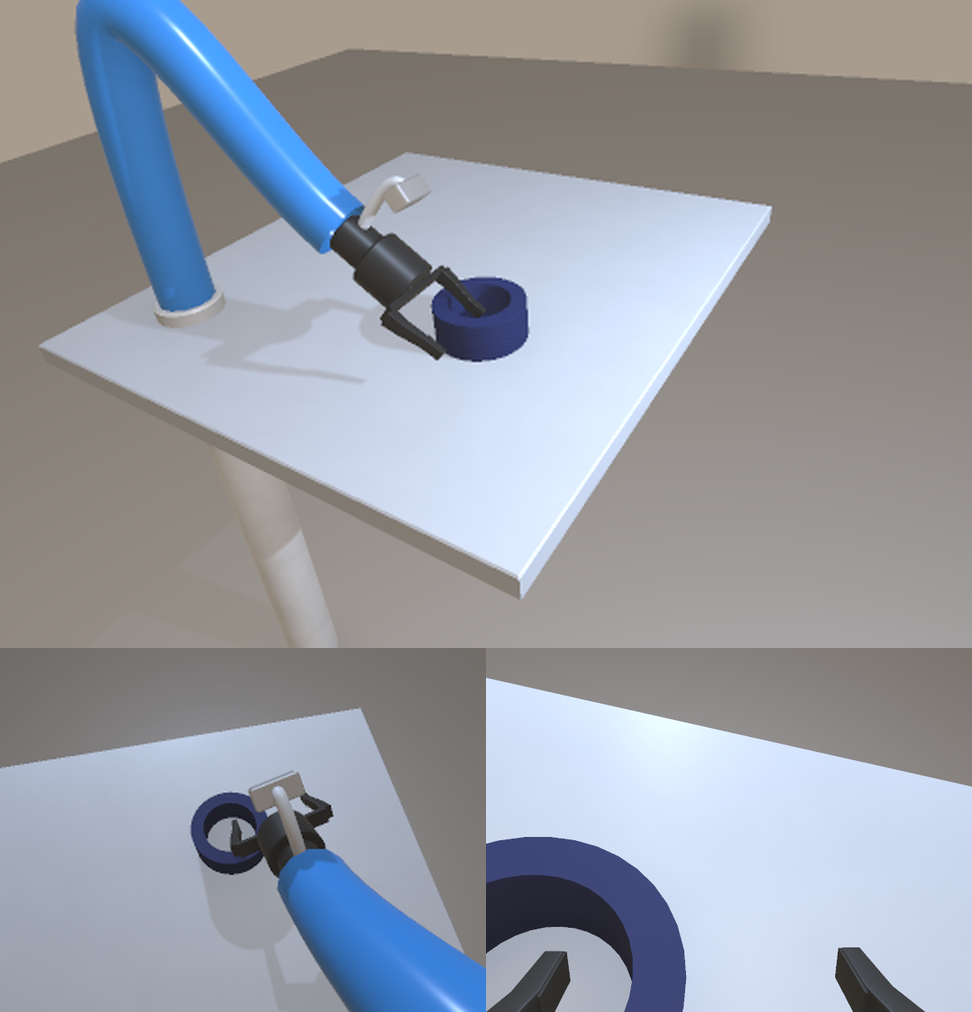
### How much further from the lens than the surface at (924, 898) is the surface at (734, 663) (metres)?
Something like 1.68m.

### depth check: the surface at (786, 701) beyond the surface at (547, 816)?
Yep.

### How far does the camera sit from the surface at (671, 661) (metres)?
Depth: 1.83m.

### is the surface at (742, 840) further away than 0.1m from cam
Yep.

